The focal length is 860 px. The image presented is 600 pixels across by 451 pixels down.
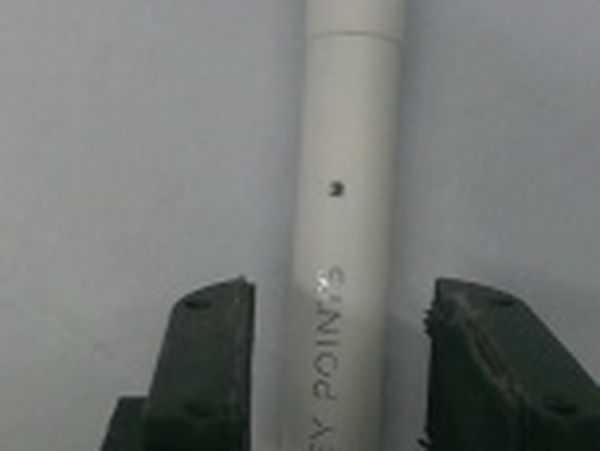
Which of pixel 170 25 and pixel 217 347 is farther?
pixel 170 25

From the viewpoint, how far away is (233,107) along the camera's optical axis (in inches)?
4.77

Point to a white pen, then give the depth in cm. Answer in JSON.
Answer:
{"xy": [350, 84], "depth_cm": 11.4}

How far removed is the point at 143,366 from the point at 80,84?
4.1 centimetres

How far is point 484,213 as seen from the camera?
0.393 feet

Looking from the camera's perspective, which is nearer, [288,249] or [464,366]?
[464,366]

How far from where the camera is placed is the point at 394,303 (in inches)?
4.57

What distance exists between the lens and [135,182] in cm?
12.0

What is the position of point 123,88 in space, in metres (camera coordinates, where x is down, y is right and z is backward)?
(-0.019, -0.025, -0.121)

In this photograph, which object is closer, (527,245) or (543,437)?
(543,437)

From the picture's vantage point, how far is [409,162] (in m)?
0.120

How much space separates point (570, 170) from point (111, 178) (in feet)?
0.209

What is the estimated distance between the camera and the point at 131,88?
12.1cm

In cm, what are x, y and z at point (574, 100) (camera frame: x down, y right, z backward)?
(-1.7, 3.8, -12.1)

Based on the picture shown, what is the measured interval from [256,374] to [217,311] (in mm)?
17

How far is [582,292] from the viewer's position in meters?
0.119

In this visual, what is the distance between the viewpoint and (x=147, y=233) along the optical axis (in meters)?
0.120

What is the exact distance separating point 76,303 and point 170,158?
0.96 inches
